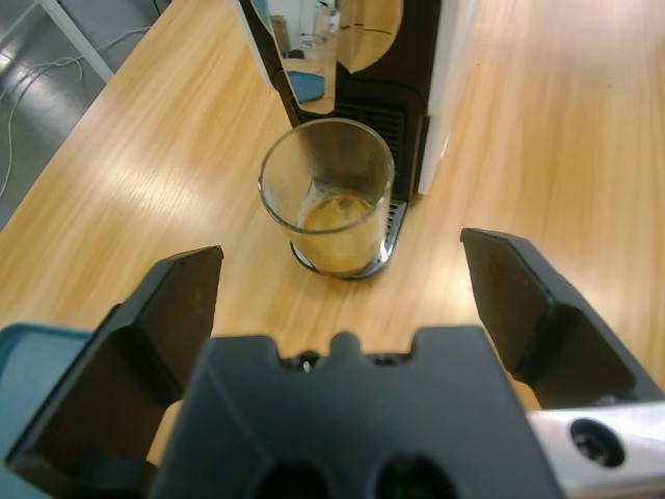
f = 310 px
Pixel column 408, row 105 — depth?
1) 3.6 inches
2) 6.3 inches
2) 6.3 inches
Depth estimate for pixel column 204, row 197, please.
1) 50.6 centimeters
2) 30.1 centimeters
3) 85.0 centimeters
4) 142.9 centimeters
2) 30.1 centimeters
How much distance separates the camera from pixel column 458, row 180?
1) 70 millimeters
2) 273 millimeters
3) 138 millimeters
2) 273 millimeters
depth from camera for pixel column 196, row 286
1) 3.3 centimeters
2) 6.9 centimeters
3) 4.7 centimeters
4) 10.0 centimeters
4) 10.0 centimeters
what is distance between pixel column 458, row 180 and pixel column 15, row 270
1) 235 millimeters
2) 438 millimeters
2) 438 millimeters
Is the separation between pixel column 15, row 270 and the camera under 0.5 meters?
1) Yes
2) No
1) Yes
